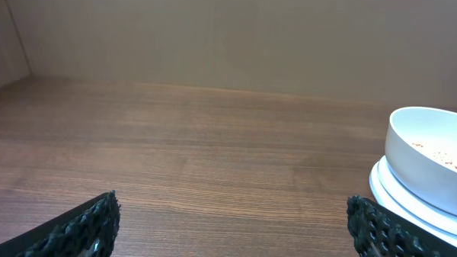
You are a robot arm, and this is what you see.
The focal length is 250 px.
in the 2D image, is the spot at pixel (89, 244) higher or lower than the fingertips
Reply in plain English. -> The spot at pixel (89, 244) is lower in the 2D image.
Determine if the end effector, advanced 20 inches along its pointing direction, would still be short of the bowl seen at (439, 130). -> no
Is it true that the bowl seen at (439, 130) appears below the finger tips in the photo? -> No.
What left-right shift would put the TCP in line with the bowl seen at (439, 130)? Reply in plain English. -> The left/right displacement of the bowl seen at (439, 130) relative to the tool tip is 11.4 inches right.
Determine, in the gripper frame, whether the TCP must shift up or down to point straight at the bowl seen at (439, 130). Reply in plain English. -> In the tool frame, pointing straight at the bowl seen at (439, 130) requires the gripper to move down.
